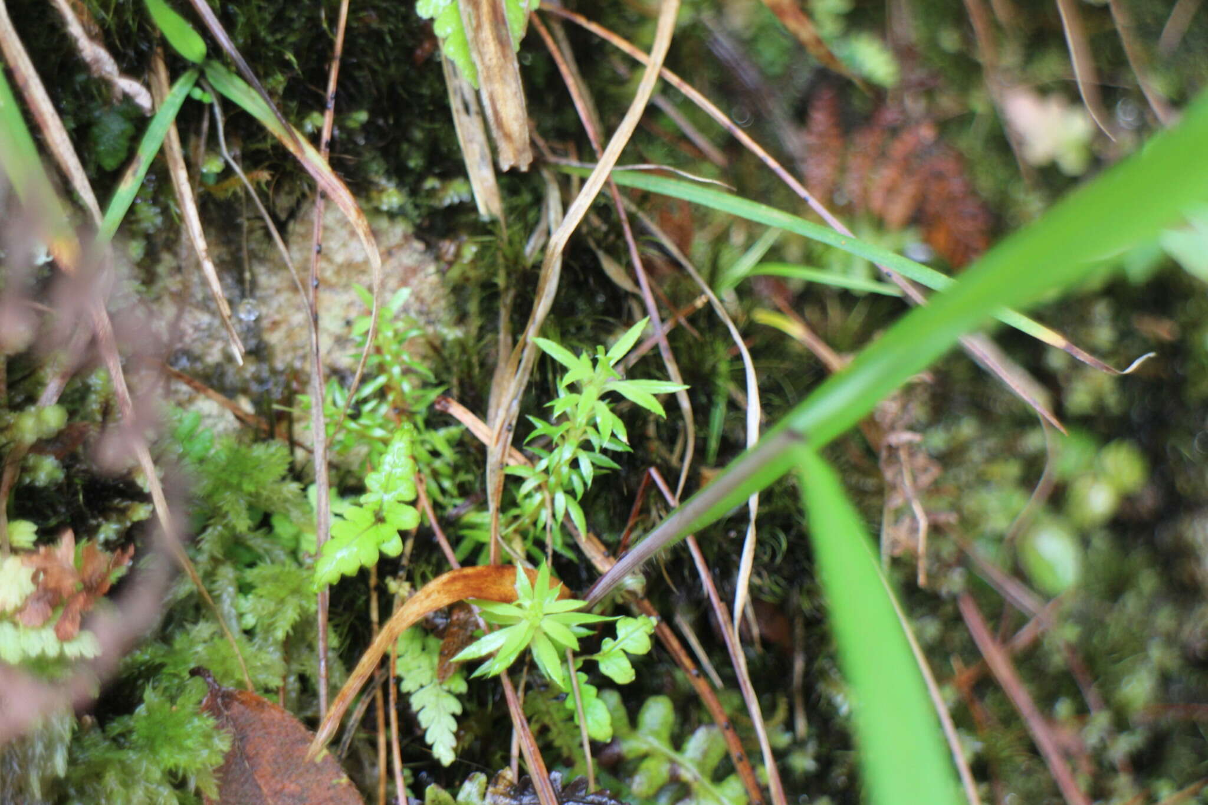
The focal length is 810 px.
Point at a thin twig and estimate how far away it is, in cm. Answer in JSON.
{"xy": [190, 204], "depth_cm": 13.6}
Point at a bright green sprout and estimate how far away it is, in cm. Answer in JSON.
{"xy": [531, 629], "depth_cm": 12.0}
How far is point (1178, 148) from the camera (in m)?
0.066
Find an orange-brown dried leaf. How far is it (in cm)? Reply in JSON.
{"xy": [416, 613], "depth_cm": 12.5}
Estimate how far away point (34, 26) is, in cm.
13.1
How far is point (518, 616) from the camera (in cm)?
12.2
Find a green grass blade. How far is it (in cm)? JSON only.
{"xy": [810, 232], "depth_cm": 13.5}
